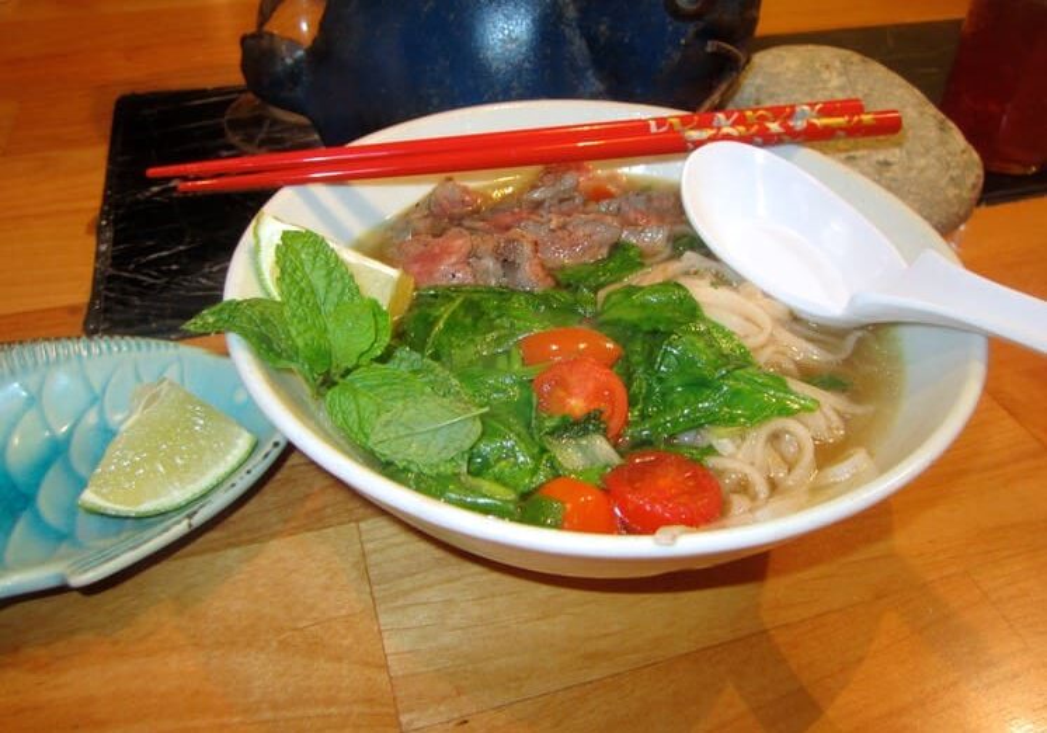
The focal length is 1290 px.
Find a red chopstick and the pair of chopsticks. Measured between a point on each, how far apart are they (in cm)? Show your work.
Red chopstick: pixel (553, 155), depth: about 38.1 cm
Pair of chopsticks: pixel (534, 143), depth: about 38.0 cm
Gap across the image: about 0.7 cm
Depth gap = 38.1 - 38.0 = 0.1 cm
Total distance = sqrt(gap across the image^2 + depth gap^2) = sqrt(0.7^2 + 0.1^2) = 0.7 cm
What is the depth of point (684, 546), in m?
0.286
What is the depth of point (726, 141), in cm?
39.6
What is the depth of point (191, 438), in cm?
35.8
